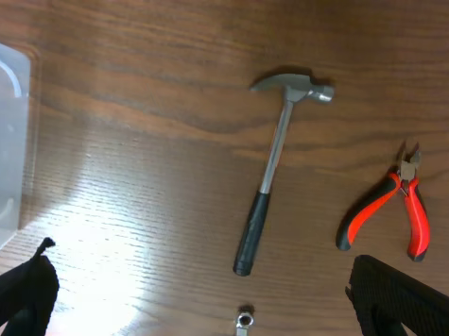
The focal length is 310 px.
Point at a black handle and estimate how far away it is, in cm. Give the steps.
Pixel: (252, 232)
Endpoints: (240, 274), (263, 193)
Size in the image = sqrt((263 - 240)**2 + (274 - 193)**2) = 84 px
Physical size ~ 7.8 cm
Distance = focal length * physical size / size in the image = 310 * 7.8 / 84 = 28.8 cm
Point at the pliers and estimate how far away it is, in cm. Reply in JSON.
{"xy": [402, 179], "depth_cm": 26.8}
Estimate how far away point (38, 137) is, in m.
0.261
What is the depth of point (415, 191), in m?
0.273
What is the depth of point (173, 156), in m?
0.267
